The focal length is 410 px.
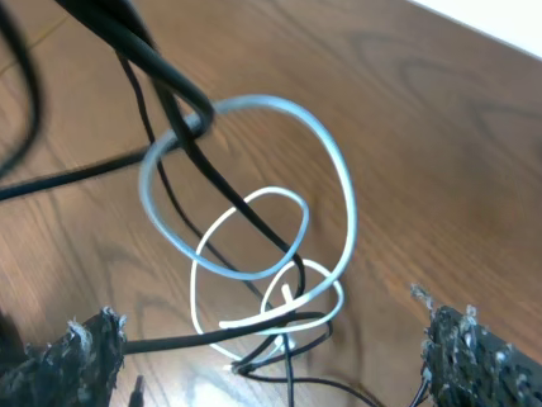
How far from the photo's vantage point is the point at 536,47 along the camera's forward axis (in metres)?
0.513

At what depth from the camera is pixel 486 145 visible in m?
0.488

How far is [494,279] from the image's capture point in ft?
1.400

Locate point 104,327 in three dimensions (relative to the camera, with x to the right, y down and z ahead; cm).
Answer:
(-3.7, 2.7, 8.9)

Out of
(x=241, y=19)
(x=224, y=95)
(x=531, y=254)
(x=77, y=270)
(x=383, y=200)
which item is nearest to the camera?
(x=531, y=254)

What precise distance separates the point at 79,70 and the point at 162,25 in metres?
0.172

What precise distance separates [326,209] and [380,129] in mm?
129

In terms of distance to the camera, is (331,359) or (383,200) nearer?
(331,359)

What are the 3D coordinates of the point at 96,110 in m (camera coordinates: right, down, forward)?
(-0.291, -0.154, 0.679)

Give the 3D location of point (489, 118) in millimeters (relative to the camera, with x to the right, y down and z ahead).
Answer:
(266, -103, 502)

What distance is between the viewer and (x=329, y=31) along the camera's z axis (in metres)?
0.624

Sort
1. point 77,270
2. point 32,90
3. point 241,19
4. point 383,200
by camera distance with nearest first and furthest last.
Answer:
point 383,200 → point 77,270 → point 241,19 → point 32,90

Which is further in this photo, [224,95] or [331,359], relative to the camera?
[224,95]

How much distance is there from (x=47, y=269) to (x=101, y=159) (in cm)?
18.1

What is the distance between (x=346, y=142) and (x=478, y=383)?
479 millimetres

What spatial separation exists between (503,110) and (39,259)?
65.0 centimetres

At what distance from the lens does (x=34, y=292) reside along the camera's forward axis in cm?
56.3

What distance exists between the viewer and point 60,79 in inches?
29.06

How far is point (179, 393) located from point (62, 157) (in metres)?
0.418

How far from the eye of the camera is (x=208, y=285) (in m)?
0.502

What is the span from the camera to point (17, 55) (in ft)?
2.622

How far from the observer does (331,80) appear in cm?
58.5

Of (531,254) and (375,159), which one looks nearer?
(531,254)
